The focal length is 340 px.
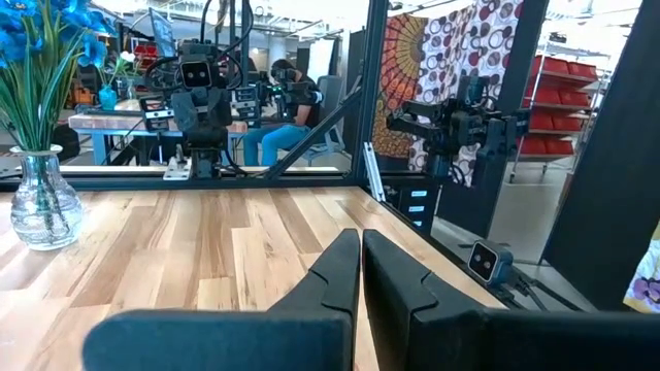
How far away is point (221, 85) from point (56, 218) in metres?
0.31

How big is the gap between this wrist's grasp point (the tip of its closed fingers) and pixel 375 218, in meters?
0.55

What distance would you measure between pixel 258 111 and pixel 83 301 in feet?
1.21

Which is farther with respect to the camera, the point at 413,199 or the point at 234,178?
the point at 413,199

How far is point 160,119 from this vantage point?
544 mm

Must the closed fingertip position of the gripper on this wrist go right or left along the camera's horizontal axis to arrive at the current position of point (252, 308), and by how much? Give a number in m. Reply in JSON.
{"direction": "left", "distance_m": 0.100}

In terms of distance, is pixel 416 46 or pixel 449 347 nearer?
pixel 449 347

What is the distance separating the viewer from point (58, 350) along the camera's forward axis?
0.976 feet

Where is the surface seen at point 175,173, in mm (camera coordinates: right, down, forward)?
(-344, -32, 733)

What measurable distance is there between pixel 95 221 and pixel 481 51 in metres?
2.56

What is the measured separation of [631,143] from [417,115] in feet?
4.32

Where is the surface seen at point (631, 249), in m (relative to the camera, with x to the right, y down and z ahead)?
(1.413, 0.291, 1.562)

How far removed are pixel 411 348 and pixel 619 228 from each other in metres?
2.11

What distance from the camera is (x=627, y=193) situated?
1.60m

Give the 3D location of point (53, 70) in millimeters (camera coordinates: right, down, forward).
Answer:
(-333, -141, 394)

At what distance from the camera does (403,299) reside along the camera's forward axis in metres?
0.06

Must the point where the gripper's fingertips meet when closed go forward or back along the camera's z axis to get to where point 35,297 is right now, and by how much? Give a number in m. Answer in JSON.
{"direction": "forward", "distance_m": 0.250}

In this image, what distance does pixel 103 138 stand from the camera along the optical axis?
155.8 centimetres

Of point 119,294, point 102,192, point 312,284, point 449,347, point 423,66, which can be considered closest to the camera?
point 449,347

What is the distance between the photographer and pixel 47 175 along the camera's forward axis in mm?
433

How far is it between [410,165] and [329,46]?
1.69 m

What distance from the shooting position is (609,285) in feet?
5.44

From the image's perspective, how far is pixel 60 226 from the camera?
440 millimetres

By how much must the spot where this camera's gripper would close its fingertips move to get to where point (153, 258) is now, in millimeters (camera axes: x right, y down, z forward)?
(-254, 76, 342)

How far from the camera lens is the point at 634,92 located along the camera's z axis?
159.8 centimetres

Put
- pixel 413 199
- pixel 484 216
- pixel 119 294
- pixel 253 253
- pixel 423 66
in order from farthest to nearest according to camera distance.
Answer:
1. pixel 423 66
2. pixel 484 216
3. pixel 413 199
4. pixel 253 253
5. pixel 119 294

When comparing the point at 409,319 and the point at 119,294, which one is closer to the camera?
the point at 409,319
